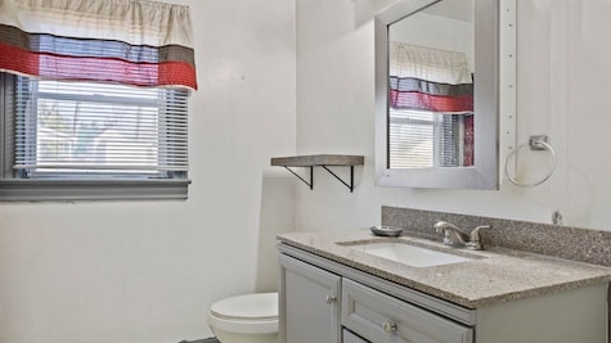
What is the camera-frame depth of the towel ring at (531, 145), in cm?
133.7
